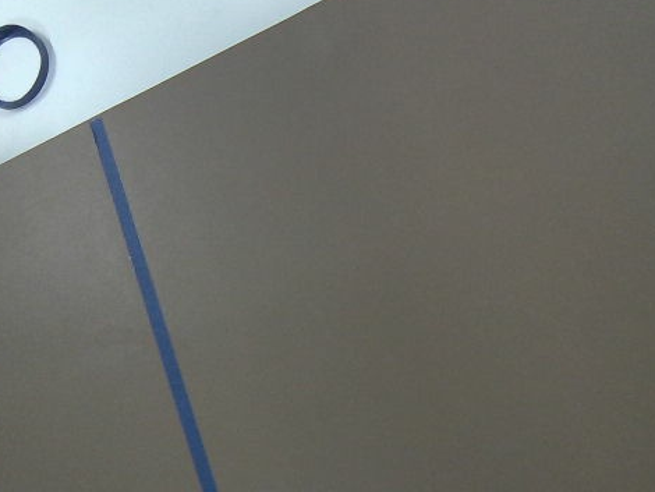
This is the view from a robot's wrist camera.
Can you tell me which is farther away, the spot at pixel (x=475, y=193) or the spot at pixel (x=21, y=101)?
The spot at pixel (x=21, y=101)

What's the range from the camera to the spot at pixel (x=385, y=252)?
15.2 inches

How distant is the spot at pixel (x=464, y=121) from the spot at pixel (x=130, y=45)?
12.8 inches

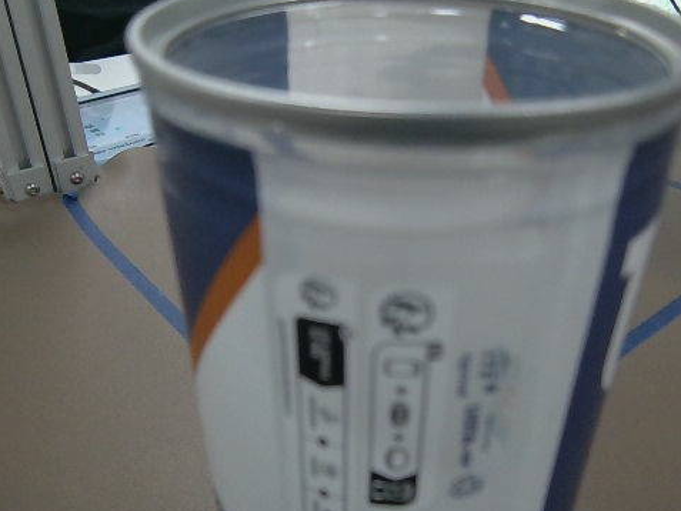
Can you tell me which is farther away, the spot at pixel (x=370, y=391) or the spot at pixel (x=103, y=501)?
The spot at pixel (x=103, y=501)

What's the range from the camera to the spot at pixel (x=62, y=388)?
13.3 inches

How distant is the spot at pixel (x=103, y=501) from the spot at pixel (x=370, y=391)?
9.5 inches

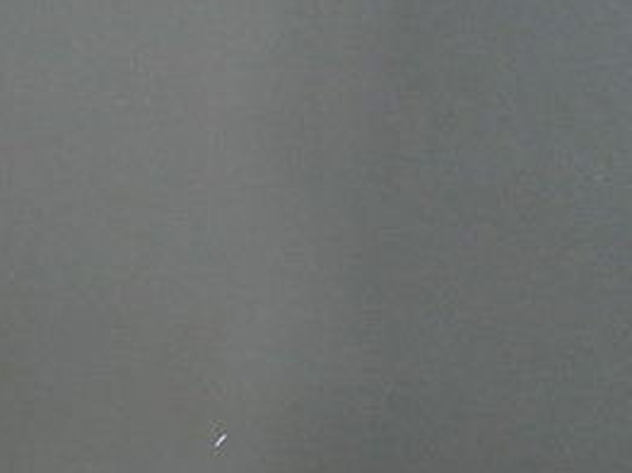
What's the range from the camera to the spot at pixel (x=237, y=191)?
15.2 inches

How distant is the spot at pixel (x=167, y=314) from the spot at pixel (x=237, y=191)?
1.9 inches

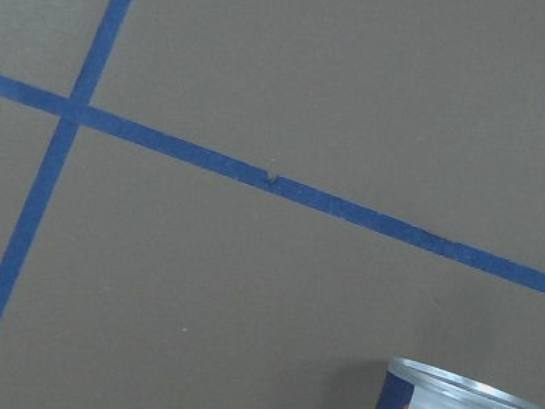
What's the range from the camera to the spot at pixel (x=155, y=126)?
12.9 inches

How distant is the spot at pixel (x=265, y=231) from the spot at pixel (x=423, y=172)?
3.5 inches

